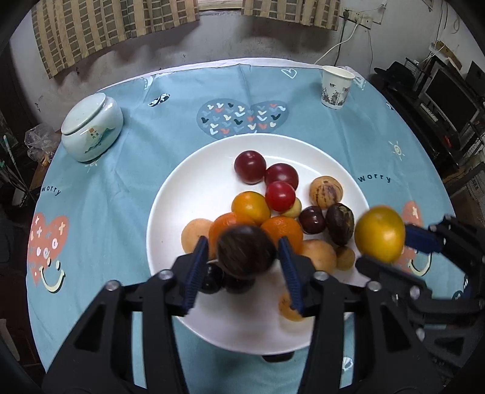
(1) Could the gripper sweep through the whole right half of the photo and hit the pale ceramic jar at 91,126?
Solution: No
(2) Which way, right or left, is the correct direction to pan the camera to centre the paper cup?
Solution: Right
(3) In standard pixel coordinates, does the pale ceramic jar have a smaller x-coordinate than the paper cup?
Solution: Yes
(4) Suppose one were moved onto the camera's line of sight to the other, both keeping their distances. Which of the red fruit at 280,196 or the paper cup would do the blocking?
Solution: The red fruit
